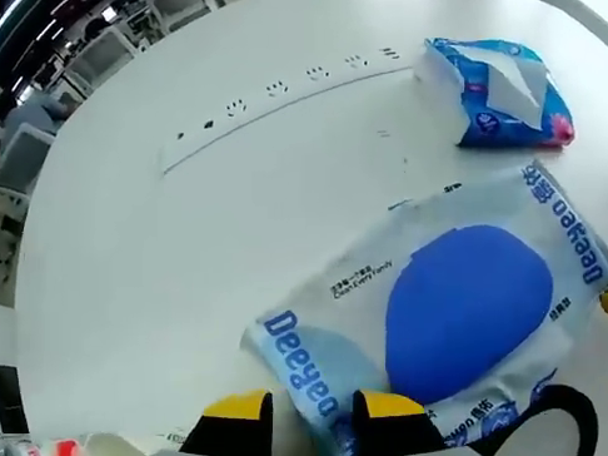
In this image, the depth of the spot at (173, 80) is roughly 33.1 cm.
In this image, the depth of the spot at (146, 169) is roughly 24.8 cm.
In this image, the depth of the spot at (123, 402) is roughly 15.3 cm.
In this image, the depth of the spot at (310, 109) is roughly 21.9 cm.
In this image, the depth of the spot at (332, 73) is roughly 23.8 cm.
